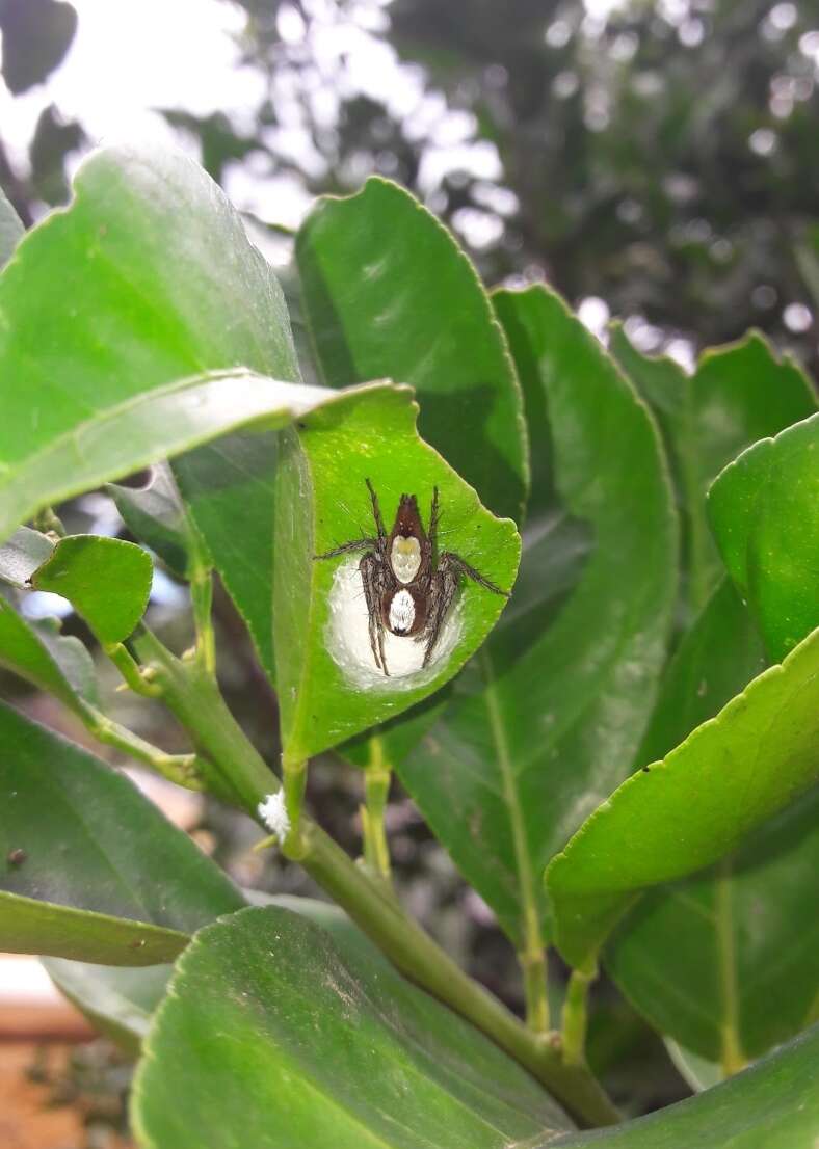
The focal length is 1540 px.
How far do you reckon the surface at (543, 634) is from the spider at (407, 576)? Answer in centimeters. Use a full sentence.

The surface at (543, 634) and the spider at (407, 576) are 4.8 cm apart.

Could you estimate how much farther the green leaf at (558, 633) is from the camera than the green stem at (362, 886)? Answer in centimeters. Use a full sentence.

Taking the green stem at (362, 886) as the reference, the green leaf at (558, 633) is farther away by 2.3 cm.

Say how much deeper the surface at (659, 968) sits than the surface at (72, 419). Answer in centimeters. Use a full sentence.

The depth gap between the surface at (72, 419) and the farther surface at (659, 968) is 7.7 cm.

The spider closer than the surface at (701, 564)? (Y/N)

Y

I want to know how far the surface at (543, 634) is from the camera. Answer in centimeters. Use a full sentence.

The range from the camera to the surface at (543, 634) is 18.0 cm.

